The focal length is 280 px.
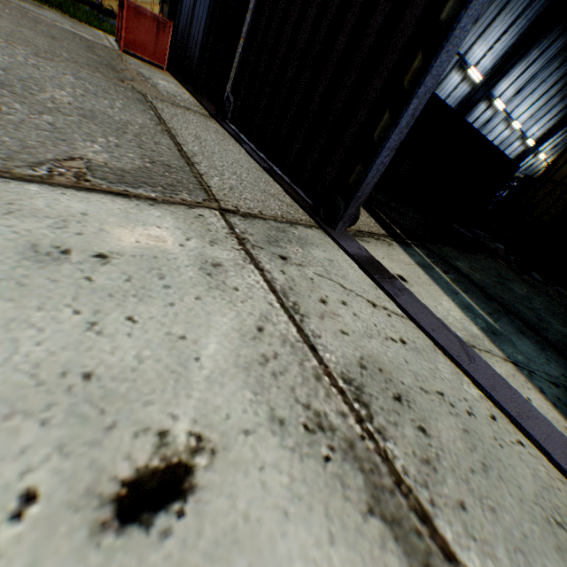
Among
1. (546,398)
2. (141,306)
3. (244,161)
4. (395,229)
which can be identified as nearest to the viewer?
(141,306)

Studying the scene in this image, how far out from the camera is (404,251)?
4.79m

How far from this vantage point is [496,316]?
4.20m

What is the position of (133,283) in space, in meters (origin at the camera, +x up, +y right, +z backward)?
(0.00, -0.93, -1.75)

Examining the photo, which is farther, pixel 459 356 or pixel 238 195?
pixel 238 195

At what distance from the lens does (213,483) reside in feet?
3.73

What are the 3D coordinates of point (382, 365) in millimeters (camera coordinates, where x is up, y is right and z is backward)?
(-628, 757, -2174)

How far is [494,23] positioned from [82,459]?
73.3ft

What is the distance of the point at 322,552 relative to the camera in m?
1.11

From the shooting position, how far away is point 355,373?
1981 mm

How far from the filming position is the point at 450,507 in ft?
4.92

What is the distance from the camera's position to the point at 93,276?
65.6 inches

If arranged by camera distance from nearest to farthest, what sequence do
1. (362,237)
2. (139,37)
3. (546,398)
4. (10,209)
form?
1. (10,209)
2. (546,398)
3. (362,237)
4. (139,37)

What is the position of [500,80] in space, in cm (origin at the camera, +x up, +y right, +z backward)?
(1257, 1339, -1753)

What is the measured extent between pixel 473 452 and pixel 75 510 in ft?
7.19

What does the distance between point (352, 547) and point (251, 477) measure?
1.64 ft

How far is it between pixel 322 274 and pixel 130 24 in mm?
9524

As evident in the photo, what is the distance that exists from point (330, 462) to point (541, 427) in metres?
2.15

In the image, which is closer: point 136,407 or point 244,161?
point 136,407

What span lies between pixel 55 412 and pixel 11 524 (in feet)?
1.12

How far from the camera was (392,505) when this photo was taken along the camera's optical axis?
4.51ft

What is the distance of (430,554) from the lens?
128 centimetres

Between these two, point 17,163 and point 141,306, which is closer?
point 141,306
